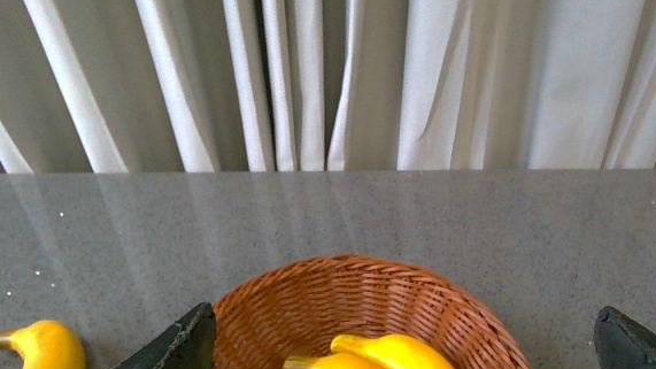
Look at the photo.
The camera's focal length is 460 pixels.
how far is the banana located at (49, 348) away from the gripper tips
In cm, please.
Around 35.2 cm to the banana located at (49, 348).
